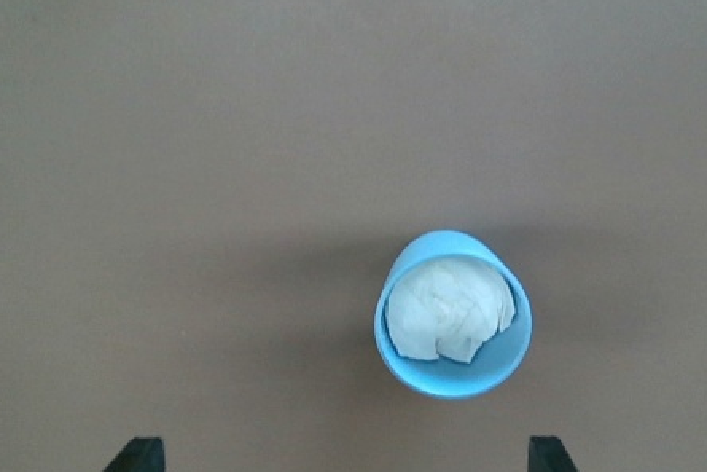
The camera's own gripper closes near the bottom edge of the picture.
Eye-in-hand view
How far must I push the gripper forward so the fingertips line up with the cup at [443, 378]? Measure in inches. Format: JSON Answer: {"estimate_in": 6.5}
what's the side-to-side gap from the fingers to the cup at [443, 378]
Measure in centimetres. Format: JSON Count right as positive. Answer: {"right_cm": 4.0}
